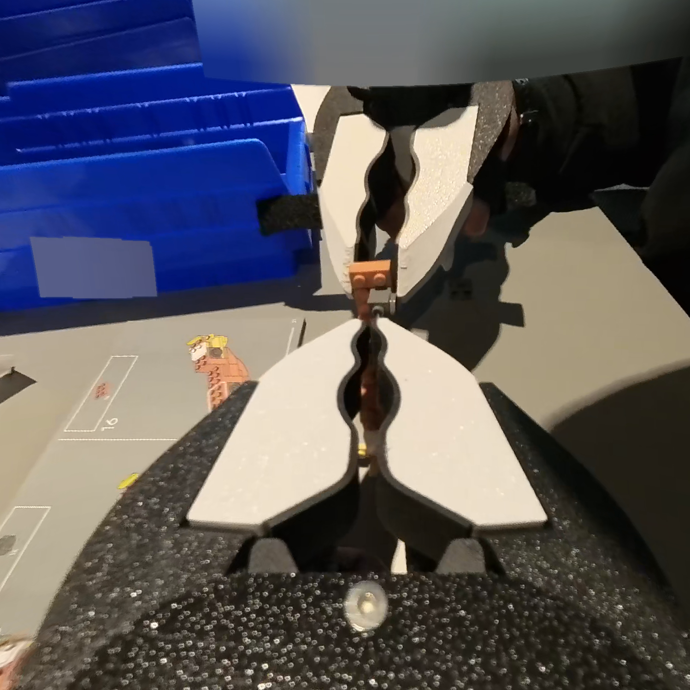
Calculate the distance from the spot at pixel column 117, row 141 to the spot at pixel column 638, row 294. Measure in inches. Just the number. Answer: 19
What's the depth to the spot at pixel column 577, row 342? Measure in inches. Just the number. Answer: 9
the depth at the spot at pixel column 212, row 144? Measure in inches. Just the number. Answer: 8
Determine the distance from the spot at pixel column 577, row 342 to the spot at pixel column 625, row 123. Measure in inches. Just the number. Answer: 8
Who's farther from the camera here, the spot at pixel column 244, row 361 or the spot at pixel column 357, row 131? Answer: spot at pixel column 244, row 361
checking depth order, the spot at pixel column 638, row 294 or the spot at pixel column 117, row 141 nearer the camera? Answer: spot at pixel column 638, row 294
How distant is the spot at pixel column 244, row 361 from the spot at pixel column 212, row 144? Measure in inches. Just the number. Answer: 5
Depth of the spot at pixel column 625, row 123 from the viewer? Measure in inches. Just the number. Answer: 11
